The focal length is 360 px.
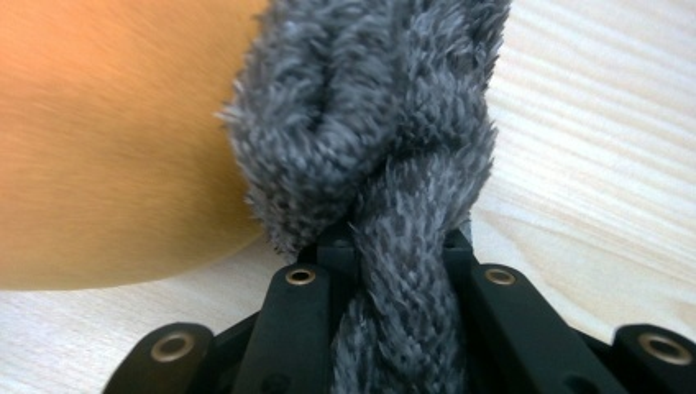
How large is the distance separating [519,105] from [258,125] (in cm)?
13.5

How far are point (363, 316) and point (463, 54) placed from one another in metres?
0.059

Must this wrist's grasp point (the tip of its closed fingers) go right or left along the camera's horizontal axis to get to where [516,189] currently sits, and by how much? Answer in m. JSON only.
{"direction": "right", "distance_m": 0.061}

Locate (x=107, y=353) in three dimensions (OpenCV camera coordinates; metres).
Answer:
(-0.076, 0.050, 0.112)

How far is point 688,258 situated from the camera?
0.485ft

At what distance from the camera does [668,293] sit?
143mm

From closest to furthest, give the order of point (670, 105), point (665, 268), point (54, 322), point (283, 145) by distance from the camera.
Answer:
1. point (283, 145)
2. point (54, 322)
3. point (665, 268)
4. point (670, 105)

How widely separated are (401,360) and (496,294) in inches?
0.83

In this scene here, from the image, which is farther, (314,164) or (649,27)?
(649,27)

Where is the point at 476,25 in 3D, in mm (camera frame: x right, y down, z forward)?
(29, -38, 78)

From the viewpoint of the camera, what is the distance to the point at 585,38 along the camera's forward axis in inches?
6.84

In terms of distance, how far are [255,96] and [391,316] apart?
4.8 centimetres

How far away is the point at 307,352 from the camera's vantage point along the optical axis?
0.167ft

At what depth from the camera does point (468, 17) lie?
0.077 m

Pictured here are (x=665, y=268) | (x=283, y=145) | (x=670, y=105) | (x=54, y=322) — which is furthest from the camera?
(x=670, y=105)

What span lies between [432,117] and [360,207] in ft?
0.079

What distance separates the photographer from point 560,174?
0.151 meters

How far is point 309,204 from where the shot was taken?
7.4cm

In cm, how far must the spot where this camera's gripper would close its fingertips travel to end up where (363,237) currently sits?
3.8

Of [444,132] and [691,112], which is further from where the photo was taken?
[691,112]

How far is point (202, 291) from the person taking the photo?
0.398 feet

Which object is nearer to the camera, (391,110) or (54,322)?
(391,110)

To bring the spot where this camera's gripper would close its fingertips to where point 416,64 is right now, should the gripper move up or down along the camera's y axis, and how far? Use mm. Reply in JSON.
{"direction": "up", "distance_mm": 34}

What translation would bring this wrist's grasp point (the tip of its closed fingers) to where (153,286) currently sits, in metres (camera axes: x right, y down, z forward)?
(-0.074, 0.024, 0.007)

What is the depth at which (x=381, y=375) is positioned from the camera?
67 mm

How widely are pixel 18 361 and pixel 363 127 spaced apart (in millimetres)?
128

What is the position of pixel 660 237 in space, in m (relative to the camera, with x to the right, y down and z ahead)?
(0.132, 0.017, 0.149)
